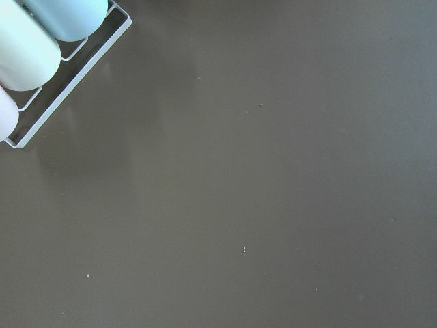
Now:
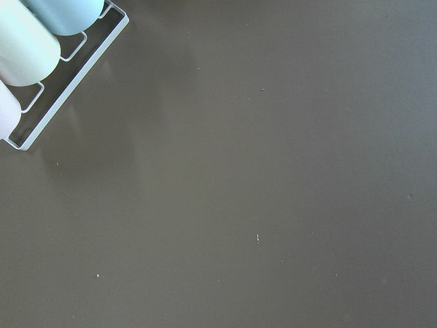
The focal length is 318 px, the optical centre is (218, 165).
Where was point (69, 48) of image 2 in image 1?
[69, 48]
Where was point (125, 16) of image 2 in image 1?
[128, 17]
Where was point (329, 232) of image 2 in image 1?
[313, 249]
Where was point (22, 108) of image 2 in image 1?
[19, 107]
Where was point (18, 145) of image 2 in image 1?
[15, 143]
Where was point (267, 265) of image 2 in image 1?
[251, 276]
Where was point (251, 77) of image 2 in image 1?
[251, 91]
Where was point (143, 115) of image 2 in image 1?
[140, 121]
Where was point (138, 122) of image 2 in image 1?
[136, 128]
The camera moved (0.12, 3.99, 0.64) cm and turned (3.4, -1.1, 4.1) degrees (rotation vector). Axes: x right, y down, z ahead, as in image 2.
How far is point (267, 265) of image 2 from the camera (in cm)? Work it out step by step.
In image 1: (251, 276)
Lens distortion: small
Corrected for the turn = (251, 276) rotated by (-3.4, 1.1, -4.1) degrees = (267, 295)
Disparity in y = 295 - 265 = 30 px
Pixels from centre = 295 - 165 = 130 px
Depth = (focal length * move down - pixels from centre * move ahead) / disparity = (318 * 3.99 - 130 * 0.64) / 30 = (1268.82 - 83.2) / 30 = 1185.62 / 30 = 39.5 cm
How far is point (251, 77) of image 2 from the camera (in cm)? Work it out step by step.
In image 1: (251, 91)
Lens distortion: small
Corrected for the turn = (251, 91) rotated by (-3.4, 1.1, -4.1) degrees = (252, 108)
Disparity in y = 108 - 77 = 31 px
Pixels from centre = 108 - 165 = -57 px
Depth = (focal length * move down - pixels from centre * move ahead) / disparity = (318 * 3.99 - (-57) * 0.64) / 31 = (1268.82 - (-36.48)) / 31 = 1305.3 / 31 = 42.1 cm
